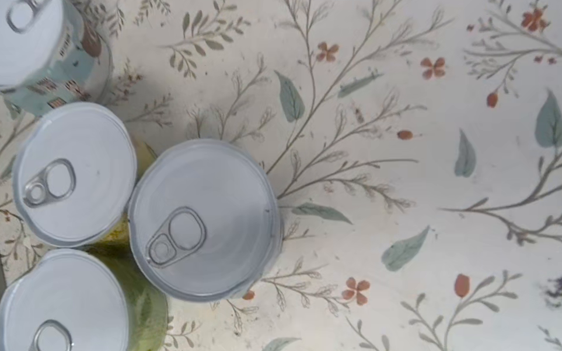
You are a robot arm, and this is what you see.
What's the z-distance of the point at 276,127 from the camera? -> Approximately 260 millimeters.
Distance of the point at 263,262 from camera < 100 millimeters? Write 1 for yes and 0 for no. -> 0
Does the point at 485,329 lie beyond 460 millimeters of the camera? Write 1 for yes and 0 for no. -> 0
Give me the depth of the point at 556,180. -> Approximately 247 millimeters.
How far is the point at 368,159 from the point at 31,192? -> Approximately 197 millimeters.
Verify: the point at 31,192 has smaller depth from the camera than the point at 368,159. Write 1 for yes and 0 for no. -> 1
